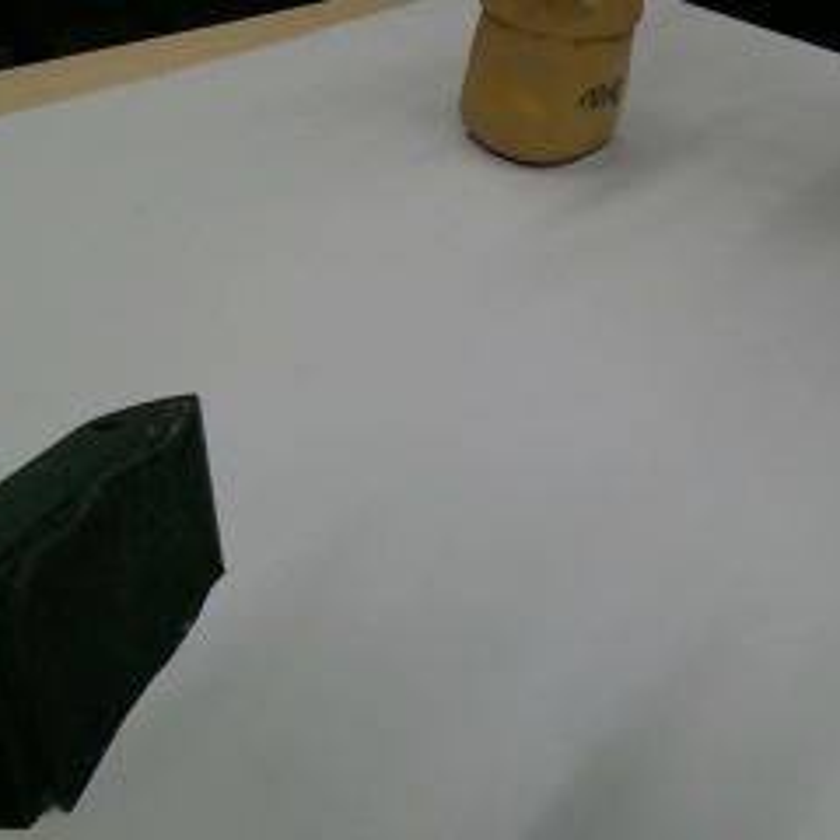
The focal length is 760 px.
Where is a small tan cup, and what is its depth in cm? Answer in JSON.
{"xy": [551, 50], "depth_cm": 33.3}
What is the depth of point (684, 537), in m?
0.216
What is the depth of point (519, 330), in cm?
27.3
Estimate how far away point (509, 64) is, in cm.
34.2
